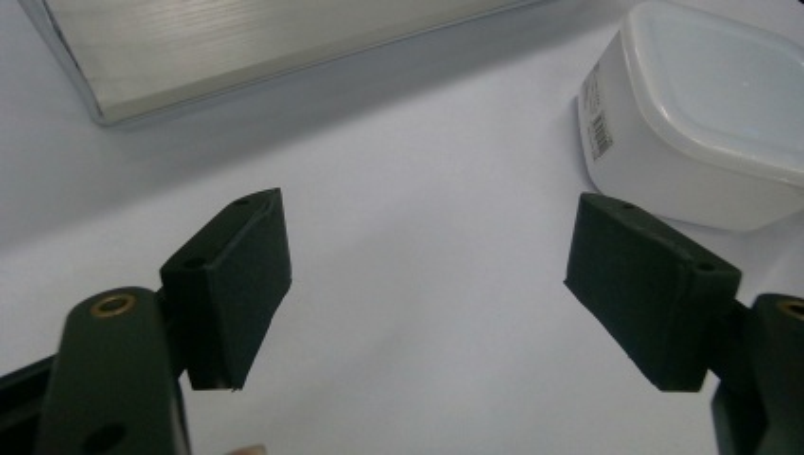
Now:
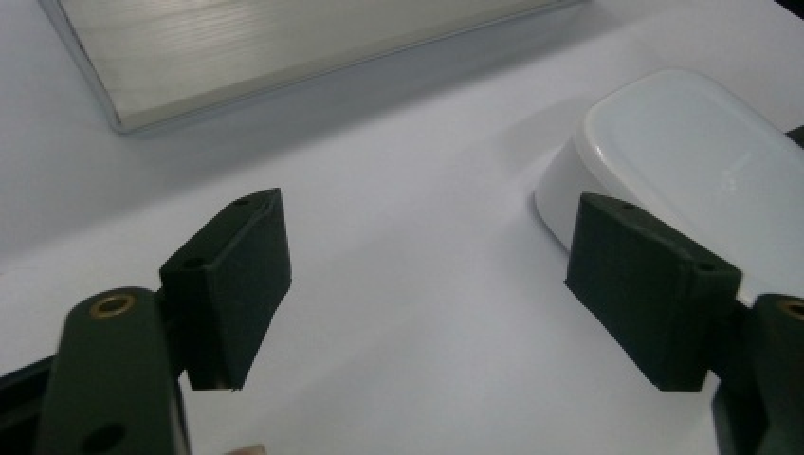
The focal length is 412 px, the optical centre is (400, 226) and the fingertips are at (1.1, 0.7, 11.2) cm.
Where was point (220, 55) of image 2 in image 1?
[211, 43]
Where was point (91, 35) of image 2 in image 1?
[70, 19]
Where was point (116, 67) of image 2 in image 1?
[97, 54]
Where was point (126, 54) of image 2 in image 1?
[108, 40]
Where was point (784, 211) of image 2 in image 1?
out of view
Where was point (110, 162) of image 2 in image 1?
[93, 156]
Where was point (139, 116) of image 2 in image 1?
[122, 107]
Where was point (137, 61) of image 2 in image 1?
[120, 48]
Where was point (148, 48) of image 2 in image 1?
[133, 34]
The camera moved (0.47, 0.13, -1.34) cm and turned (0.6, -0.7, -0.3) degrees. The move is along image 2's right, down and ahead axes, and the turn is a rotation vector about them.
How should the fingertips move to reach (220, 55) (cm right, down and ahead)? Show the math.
In image 1: (211, 43)
Lens distortion: small
Corrected for the turn = (211, 43) rotated by (-0.6, 0.7, 0.3) degrees = (219, 48)
Disparity in y = 48 - 55 = -7 px, too small to triangulate
Estimated depth: about 23.1 cm
Right of the camera = (x - centre x) * depth / focal length = (220 - 400) * 23.1 / 412 = -10.1 cm
Down from the camera = (y - centre y) * depth / focal length = (55 - 226) * 23.1 / 412 = -9.6 cm
Offset = (right, down, depth) - fingertips = (-10.1, -9.6, 23.1) - (1.1, 0.7, 11.2) = (-11.2, -10.3, 11.9) cm
If I closed now, would that point be between the fingertips? no
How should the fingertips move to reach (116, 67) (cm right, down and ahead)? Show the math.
In image 1: (97, 54)
Lens distortion: small
Corrected for the turn = (97, 54) rotated by (-0.6, 0.7, 0.3) degrees = (107, 59)
Disparity in x = 107 - 116 = -9 px, too small to triangulate
Estimated depth: about 21.3 cm
Right of the camera: about -14.8 cm
Down from the camera: about -8.4 cm
Offset = (right, down, depth) - fingertips = (-14.8, -8.4, 21.3) - (1.1, 0.7, 11.2) = (-15.9, -9.1, 10.1) cm
If I closed now, would that point be between the fingertips? no
